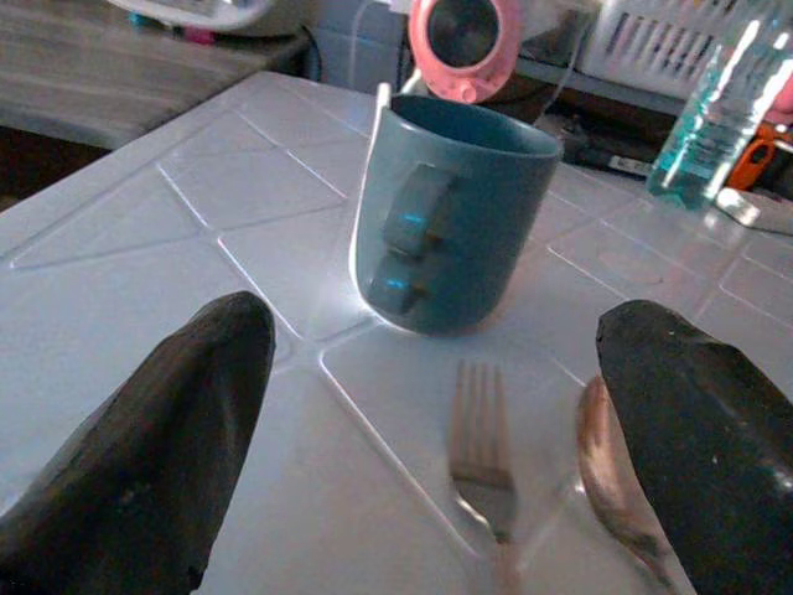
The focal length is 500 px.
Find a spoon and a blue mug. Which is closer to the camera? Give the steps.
Spoon: at (613, 477), depth ≈ 16.1 cm
Blue mug: at (452, 212), depth ≈ 18.7 cm
Compare the depths: 16.1 < 18.7
Answer: spoon
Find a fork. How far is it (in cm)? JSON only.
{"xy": [485, 453], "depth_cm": 17.4}
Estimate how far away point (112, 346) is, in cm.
17.8
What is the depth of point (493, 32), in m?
0.55
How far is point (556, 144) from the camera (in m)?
0.21
